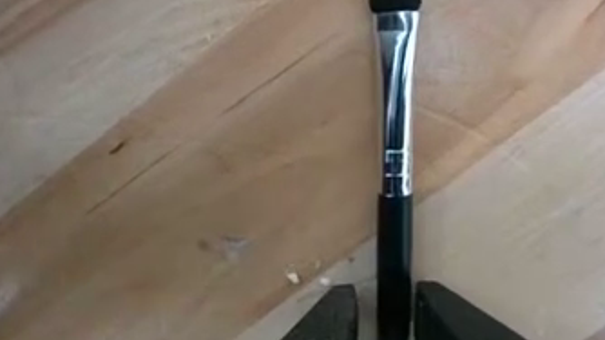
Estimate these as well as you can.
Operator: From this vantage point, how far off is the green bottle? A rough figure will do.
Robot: I don't see a green bottle.
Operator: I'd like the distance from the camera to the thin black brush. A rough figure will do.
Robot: about 10 cm
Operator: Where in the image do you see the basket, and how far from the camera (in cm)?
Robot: The camera can't see the basket from here.
